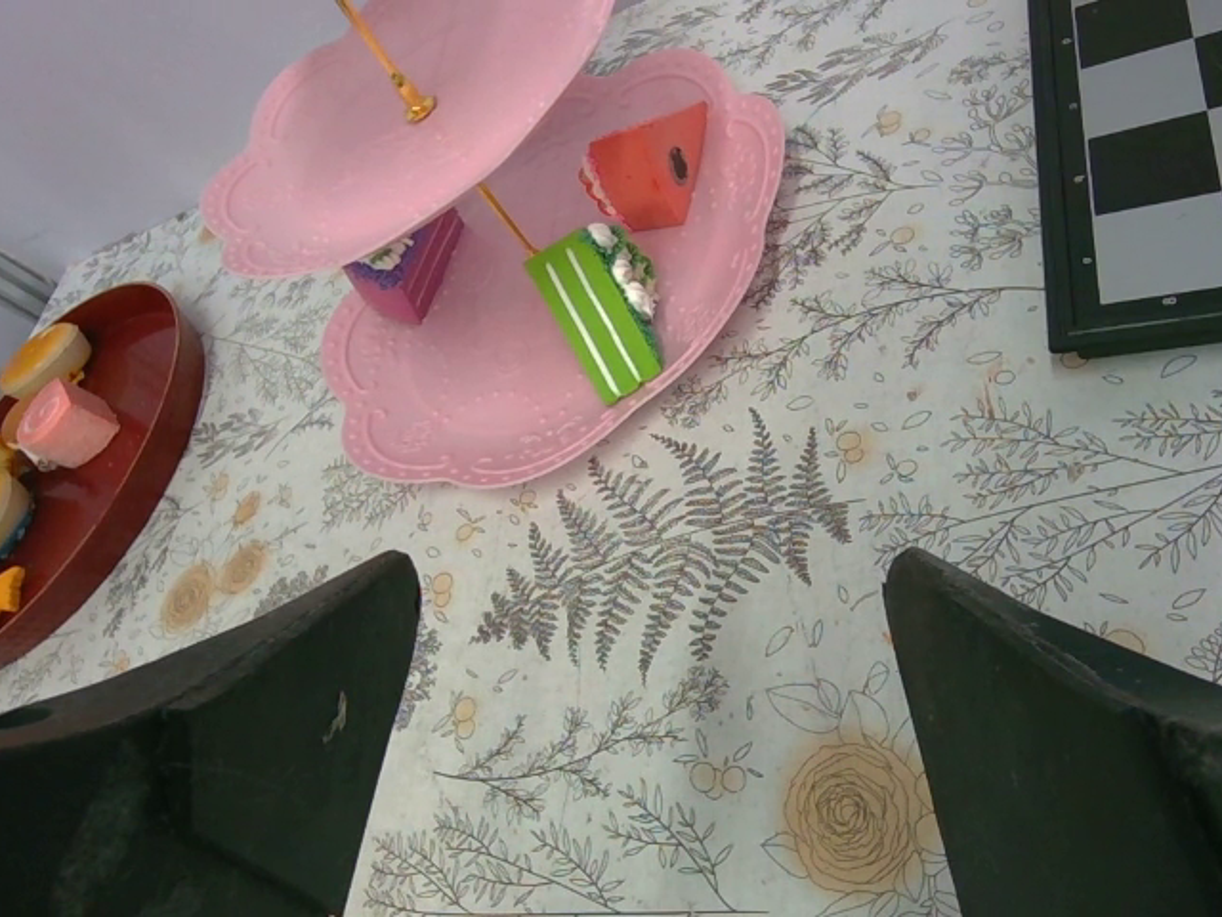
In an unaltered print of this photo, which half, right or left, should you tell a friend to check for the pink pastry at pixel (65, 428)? left
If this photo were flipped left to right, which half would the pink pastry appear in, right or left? right
